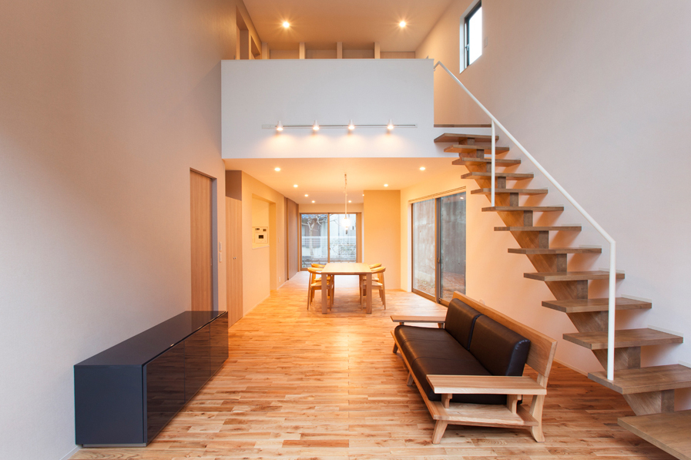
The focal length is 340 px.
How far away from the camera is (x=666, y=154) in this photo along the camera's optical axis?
2525 mm

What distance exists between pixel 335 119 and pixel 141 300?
10.5ft

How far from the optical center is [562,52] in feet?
11.6

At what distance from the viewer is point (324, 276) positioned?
5.90 meters

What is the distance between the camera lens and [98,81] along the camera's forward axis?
7.72 feet

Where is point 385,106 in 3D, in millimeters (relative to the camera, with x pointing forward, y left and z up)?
(4660, -545, 1685)

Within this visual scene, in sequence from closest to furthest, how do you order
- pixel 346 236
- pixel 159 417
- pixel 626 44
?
pixel 159 417 → pixel 626 44 → pixel 346 236

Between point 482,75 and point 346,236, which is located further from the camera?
point 346,236

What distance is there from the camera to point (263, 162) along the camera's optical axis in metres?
4.88

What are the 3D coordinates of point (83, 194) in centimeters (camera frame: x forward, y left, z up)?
(222, 173, 23)

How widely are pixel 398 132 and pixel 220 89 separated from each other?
251cm

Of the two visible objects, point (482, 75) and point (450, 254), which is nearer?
point (482, 75)

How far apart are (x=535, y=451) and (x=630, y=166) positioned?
2.33m

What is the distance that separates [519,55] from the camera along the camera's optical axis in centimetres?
425

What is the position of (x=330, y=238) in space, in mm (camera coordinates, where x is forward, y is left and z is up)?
(13079, 604, -330)

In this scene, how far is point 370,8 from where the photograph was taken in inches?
248

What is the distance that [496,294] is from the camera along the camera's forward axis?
15.6 feet

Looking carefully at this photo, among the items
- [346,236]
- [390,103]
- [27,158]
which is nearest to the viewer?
[27,158]

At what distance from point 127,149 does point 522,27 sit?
179 inches

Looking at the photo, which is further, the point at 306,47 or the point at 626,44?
the point at 306,47

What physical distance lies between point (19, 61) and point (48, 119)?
0.31 metres

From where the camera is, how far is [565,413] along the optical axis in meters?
2.67

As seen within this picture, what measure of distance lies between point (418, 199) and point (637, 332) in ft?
17.1
